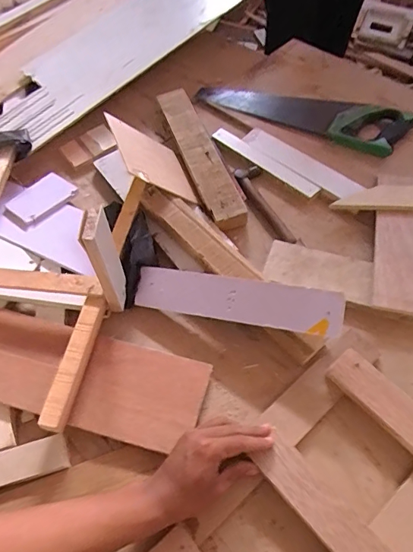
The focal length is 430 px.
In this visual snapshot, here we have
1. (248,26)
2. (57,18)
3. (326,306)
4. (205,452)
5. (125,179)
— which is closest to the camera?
(205,452)

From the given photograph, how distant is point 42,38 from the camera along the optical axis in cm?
107.2

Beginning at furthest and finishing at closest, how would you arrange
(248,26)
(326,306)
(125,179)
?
(248,26)
(125,179)
(326,306)

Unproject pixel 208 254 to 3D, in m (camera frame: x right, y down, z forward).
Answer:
(0.003, -0.033, 0.667)

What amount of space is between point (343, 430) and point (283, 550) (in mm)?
160

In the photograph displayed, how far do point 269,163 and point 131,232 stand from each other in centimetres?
34.1

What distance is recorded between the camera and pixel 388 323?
635 millimetres

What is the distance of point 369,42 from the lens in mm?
2185

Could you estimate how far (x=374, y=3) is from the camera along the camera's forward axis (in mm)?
2160

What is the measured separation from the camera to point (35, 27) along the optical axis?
44.07 inches

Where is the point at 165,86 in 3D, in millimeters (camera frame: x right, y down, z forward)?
(-91, -425, 973)

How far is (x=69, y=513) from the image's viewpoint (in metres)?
0.418

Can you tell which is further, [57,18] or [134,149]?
[57,18]

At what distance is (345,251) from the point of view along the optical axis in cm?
71.8

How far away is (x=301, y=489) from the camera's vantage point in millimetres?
509

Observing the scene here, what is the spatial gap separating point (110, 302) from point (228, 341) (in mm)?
180

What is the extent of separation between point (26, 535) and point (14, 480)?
0.597 ft

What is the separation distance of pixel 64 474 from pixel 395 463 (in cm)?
41.7

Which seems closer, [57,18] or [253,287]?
[253,287]

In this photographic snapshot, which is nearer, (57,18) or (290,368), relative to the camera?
(290,368)

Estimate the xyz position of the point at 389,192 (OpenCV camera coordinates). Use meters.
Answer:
(0.311, -0.142, 0.738)

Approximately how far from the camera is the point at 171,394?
0.587 meters

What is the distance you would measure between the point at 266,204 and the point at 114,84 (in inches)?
16.17
